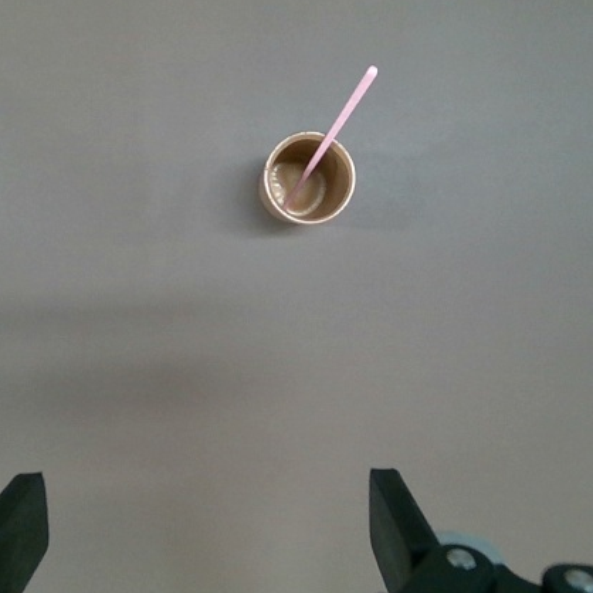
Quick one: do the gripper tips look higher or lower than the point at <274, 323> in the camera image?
lower

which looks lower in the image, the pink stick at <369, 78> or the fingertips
the fingertips

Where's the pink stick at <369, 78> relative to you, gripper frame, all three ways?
0.109 m right, 0.183 m up, 0.276 m forward

